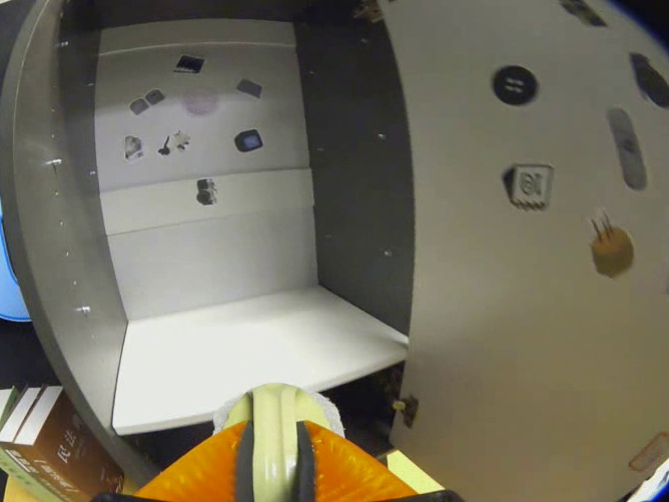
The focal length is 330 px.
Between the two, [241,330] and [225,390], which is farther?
[241,330]

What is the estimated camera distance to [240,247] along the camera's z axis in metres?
0.538

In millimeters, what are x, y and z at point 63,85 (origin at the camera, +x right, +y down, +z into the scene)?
(-271, -217, 206)

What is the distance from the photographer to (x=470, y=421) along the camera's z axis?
277 millimetres

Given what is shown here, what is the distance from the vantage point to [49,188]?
0.190m

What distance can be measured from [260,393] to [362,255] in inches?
13.70

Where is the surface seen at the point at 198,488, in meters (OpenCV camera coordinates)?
(-0.036, 0.079, 0.062)

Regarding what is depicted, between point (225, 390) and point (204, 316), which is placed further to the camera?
point (204, 316)

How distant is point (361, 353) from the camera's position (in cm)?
36.6

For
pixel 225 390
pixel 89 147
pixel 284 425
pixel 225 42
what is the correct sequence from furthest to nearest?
pixel 225 42, pixel 89 147, pixel 225 390, pixel 284 425

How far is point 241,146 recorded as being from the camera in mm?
515

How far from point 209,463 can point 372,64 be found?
0.456m

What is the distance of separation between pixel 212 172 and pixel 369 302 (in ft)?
1.141

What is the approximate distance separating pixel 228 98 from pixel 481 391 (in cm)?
60.9

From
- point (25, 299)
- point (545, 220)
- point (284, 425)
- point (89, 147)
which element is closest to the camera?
point (284, 425)

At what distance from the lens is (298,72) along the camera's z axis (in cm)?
53.6

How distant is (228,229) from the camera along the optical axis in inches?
20.58

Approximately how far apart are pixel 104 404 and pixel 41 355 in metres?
0.454

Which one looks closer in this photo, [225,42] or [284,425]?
[284,425]

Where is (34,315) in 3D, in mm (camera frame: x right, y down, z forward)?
(-212, 48, 150)

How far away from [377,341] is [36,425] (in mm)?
493

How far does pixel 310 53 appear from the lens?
475 millimetres

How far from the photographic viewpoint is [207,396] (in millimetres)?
272
